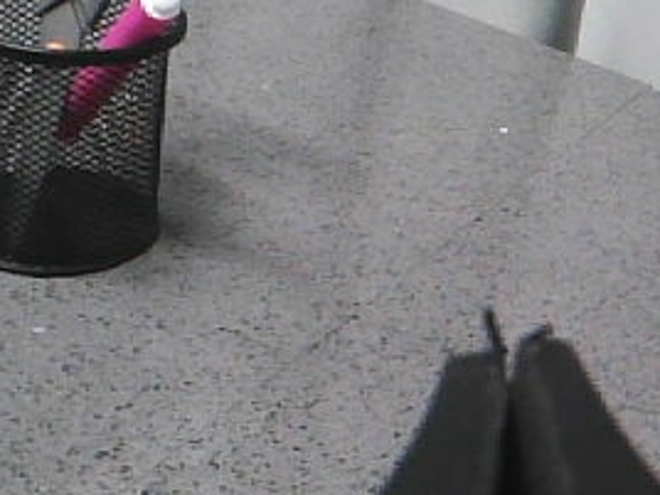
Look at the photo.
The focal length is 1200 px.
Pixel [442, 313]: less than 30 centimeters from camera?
no
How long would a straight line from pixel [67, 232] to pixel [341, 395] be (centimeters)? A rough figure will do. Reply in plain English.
My estimate is 13 centimeters.
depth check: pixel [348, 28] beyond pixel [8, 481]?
yes
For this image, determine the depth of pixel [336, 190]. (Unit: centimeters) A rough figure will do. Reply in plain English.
Looks like 58 centimeters.
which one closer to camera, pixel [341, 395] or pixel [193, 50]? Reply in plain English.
The closer one is pixel [341, 395].
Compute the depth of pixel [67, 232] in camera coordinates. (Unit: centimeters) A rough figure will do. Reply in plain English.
49 centimeters, roughly.
